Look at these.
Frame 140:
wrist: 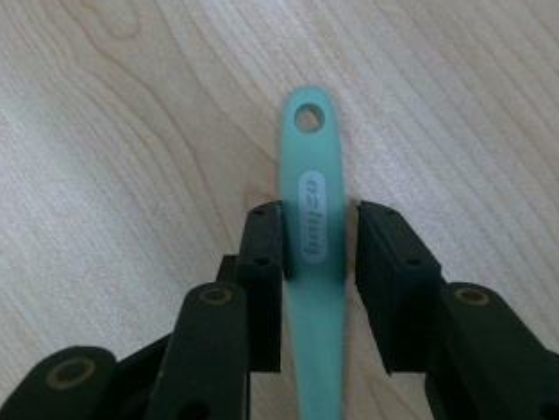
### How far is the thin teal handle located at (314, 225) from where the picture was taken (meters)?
0.090 metres

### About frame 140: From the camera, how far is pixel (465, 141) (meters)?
0.108 metres

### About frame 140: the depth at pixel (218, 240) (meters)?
0.114 metres

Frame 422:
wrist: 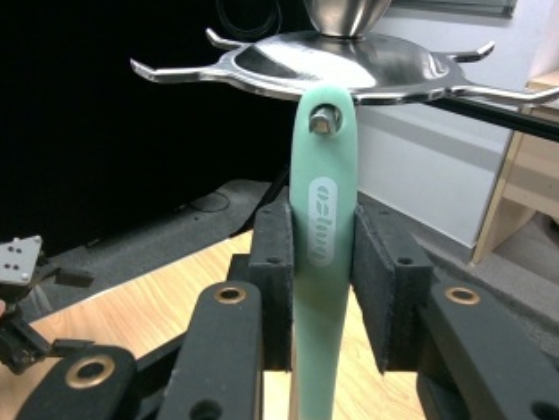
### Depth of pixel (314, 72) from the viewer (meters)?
0.113 metres

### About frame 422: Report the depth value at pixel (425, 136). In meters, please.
1.529 metres

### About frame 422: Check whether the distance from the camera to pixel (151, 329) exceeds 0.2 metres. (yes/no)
Yes

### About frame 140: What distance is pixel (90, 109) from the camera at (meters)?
0.111 metres

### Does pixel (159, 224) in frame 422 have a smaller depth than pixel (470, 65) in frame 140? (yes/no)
No

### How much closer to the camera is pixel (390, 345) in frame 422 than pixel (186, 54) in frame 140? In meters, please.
0.030 metres

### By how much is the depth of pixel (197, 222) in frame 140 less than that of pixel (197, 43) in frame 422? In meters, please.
1.355 metres

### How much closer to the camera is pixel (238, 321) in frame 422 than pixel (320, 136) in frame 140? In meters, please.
0.029 metres

